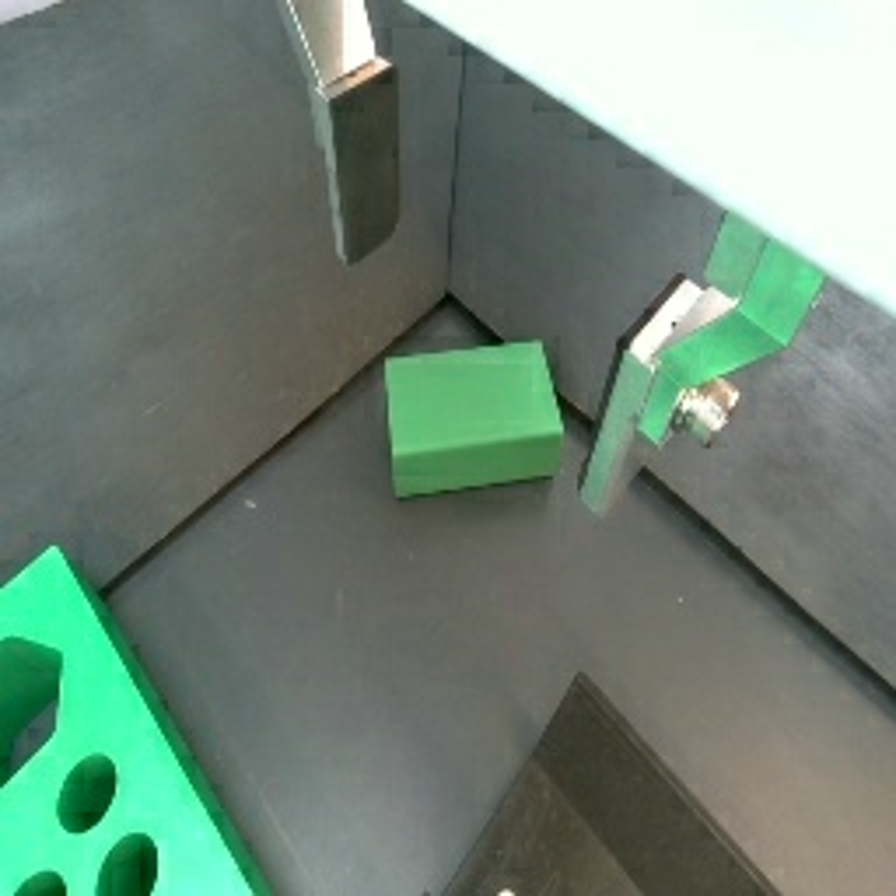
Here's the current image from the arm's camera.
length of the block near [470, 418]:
9.9 centimetres
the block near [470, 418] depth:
32.2 centimetres
